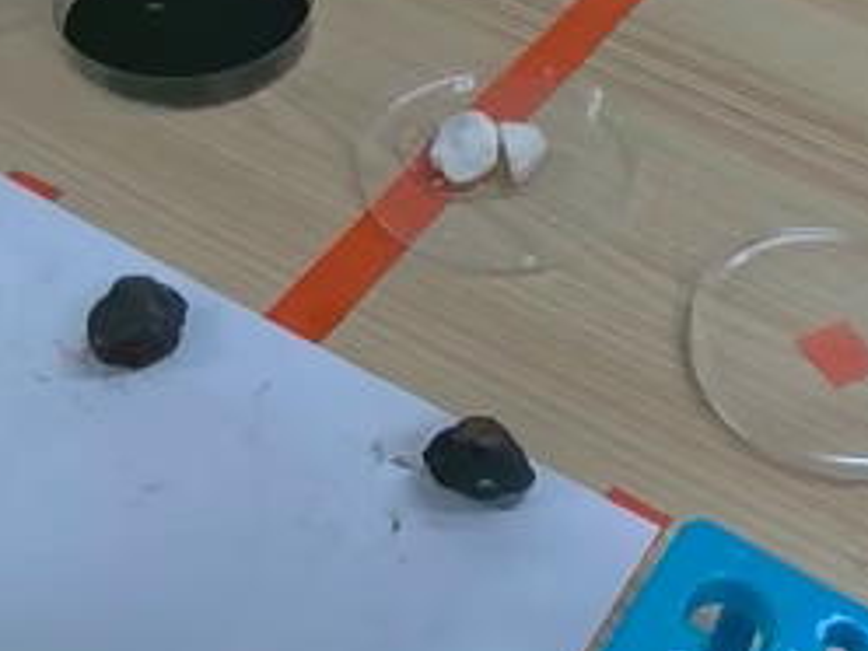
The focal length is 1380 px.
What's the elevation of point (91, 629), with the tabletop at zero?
About 0 mm
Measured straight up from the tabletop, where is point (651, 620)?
About 74 mm
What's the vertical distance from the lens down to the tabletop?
About 327 mm
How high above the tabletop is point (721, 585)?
About 72 mm
